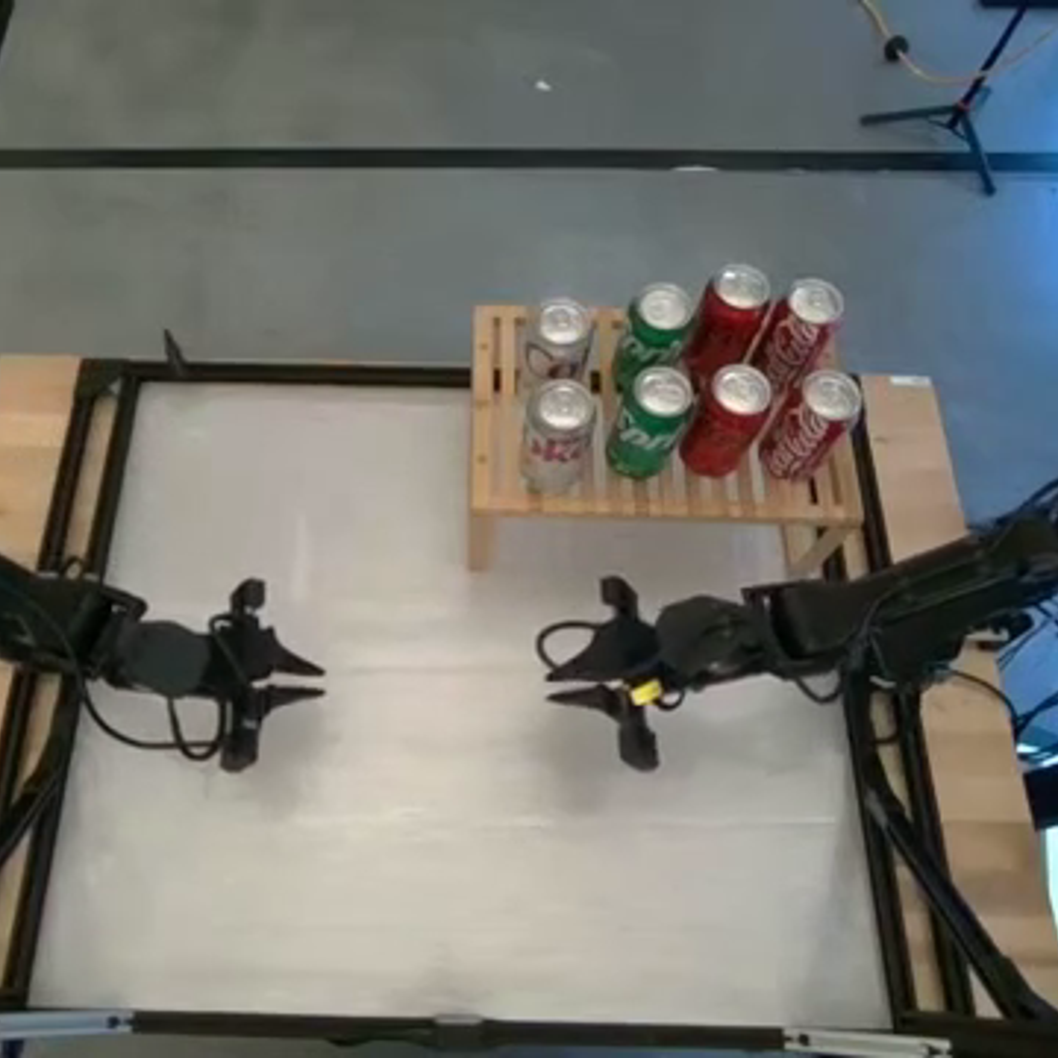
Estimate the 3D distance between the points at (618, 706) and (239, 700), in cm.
35.8
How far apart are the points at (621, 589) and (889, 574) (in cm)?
24.1
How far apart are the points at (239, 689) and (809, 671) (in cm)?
50.7
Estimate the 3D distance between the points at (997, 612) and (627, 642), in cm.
32.4
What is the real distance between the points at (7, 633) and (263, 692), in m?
0.249
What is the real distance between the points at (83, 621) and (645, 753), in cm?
50.7
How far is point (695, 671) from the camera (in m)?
0.839
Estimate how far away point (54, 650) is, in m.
0.808
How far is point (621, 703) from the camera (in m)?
0.873
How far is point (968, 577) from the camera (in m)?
0.717
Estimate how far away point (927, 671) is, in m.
0.911
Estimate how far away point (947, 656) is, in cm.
89.7
